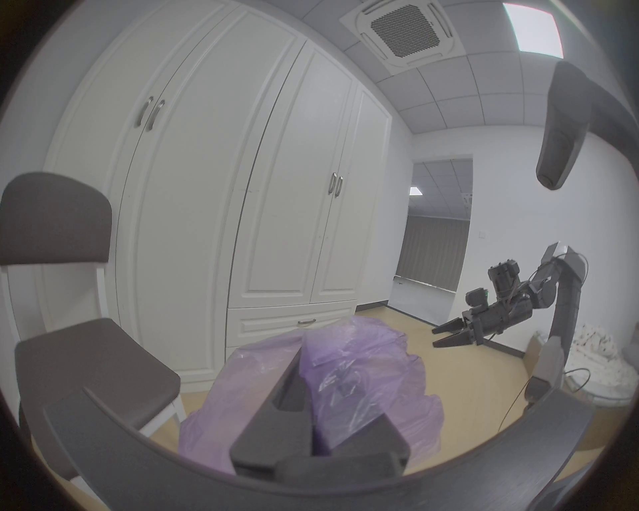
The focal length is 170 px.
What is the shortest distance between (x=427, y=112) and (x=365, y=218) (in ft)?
7.598

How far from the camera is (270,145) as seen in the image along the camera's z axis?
57.2cm

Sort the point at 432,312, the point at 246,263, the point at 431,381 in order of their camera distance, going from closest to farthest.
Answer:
1. the point at 246,263
2. the point at 431,381
3. the point at 432,312

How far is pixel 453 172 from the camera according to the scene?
290.6 cm

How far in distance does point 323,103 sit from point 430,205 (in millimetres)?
5709

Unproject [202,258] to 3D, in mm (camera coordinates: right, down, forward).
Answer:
(-392, 8, 513)

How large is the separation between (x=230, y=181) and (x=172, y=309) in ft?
1.592

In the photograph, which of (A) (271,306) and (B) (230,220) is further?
(A) (271,306)

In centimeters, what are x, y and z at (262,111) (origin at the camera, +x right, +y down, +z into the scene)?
(-21.4, -54.8, 51.3)

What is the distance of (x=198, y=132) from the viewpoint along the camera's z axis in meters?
0.410

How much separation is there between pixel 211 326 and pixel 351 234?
0.802m

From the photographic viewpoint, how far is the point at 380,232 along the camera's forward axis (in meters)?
2.135

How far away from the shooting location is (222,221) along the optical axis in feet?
1.745

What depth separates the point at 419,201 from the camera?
16.681ft

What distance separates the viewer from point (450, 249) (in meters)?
4.276

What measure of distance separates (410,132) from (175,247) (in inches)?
133.12

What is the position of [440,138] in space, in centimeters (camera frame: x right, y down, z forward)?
(184.3, -179.5, 196.8)

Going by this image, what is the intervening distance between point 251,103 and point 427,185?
16.012 feet

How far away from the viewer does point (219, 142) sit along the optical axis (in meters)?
0.461

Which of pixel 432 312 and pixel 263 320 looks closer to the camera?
pixel 263 320

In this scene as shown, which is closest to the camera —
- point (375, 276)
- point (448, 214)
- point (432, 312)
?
point (375, 276)

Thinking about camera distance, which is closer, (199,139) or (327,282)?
(199,139)

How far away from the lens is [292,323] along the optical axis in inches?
31.69
